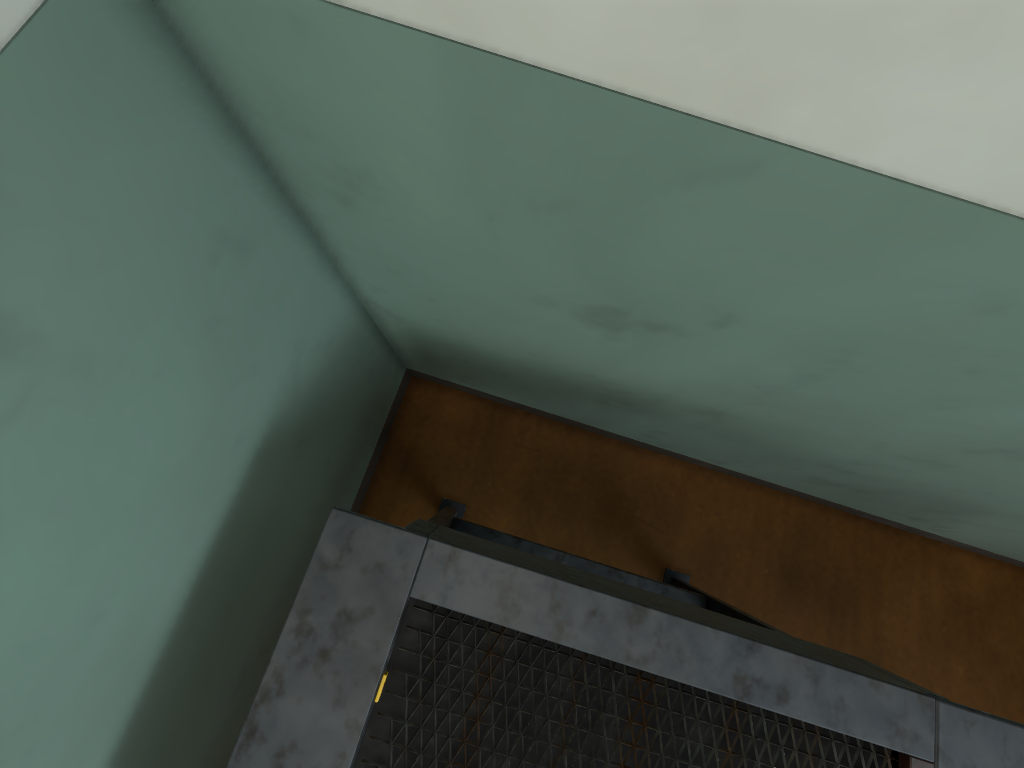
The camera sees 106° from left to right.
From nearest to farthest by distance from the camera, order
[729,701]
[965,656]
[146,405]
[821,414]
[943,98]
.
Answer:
[943,98], [146,405], [729,701], [821,414], [965,656]

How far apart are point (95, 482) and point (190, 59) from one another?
382mm

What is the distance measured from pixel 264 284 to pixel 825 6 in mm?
559

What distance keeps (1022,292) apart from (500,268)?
461 millimetres

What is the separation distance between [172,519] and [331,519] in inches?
6.90

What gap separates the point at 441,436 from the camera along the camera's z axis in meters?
1.27

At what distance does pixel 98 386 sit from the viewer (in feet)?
1.09

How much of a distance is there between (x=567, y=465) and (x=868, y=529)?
3.425 feet

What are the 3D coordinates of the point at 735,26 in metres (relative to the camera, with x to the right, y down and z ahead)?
(0.117, -0.187, 0.202)

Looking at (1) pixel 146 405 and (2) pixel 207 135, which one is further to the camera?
(1) pixel 146 405

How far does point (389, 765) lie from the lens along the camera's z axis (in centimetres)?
46.6

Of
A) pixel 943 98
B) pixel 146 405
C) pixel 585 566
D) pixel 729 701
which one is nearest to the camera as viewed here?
pixel 943 98

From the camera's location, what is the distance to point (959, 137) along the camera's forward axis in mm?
218

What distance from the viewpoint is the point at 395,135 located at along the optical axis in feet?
1.11

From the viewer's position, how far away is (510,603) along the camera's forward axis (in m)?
0.50

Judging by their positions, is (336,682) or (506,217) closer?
(506,217)

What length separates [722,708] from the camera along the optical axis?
50.5 centimetres

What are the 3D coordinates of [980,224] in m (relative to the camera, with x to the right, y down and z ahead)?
(0.315, -0.107, 0.259)

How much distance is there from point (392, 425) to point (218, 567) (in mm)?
707

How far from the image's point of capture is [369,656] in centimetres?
47.4

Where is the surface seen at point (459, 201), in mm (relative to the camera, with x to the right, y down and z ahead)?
(-54, -187, 395)

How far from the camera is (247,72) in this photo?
0.32 meters

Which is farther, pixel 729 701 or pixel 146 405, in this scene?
pixel 729 701
